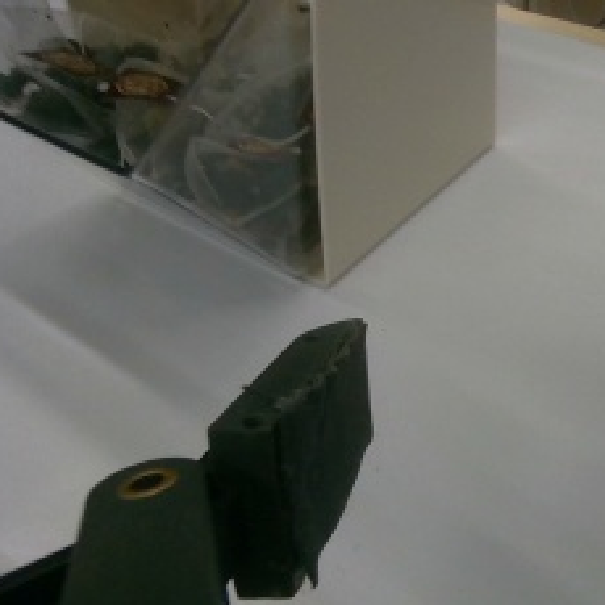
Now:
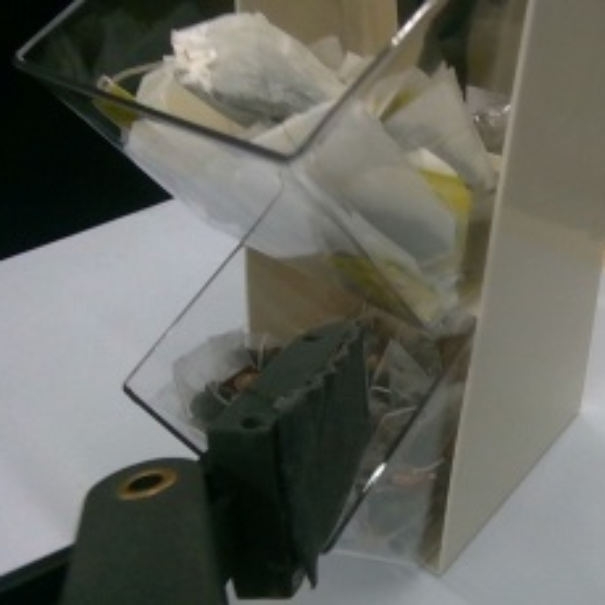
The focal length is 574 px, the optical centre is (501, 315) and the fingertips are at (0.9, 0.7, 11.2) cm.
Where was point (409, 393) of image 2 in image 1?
[244, 69]
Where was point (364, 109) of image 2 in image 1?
out of view
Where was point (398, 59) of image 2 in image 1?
out of view
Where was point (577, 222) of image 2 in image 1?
out of view
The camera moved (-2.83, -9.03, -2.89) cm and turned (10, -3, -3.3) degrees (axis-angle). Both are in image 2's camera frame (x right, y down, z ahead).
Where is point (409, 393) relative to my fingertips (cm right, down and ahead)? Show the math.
Match in image 1: (244, 69)
Lens distortion: small
With the camera's turn undone = (244, 69) rotated by (-10, 3, 3.3) degrees = (303, 172)
Parallax in y = 172 - 393 = -221 px
Pixels from centre = 172 - 315 = -143 px
Depth = (focal length * move down - pixels from centre * move ahead) / parallax = (574 * (-9.03) - (-143) * (-2.89)) / (-221) = (-5183.22 - 413.27) / (-221) = -5596.49 / (-221) = 25.3 cm
Right of the camera = (x - centre x) * depth / focal length = (409 - 501) * 25.3 / 574 = -4.1 cm
Down from the camera = (y - centre y) * depth / focal length = (393 - 315) * 25.3 / 574 = 3.4 cm
Offset = (right, down, depth) - fingertips = (-4.1, 3.4, 25.3) - (0.9, 0.7, 11.2) = (-5.0, 2.7, 14.1) cm
Would the fingertips close on that exact spot? no
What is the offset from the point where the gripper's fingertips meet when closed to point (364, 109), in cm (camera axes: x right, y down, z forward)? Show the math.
Match in image 1: out of view, so can't triangulate
Estimated depth ~ 12.1 cm
Right of the camera = (x - centre x) * depth / focal length = (364 - 501) * 12.1 / 574 = -2.9 cm
Down from the camera = (y - centre y) * depth / focal length = (109 - 315) * 12.1 / 574 = -4.3 cm
Offset = (right, down, depth) - fingertips = (-2.9, -4.3, 12.1) - (0.9, 0.7, 11.2) = (-3.8, -5.0, 0.9) cm
Would the fingertips close on that exact spot? no
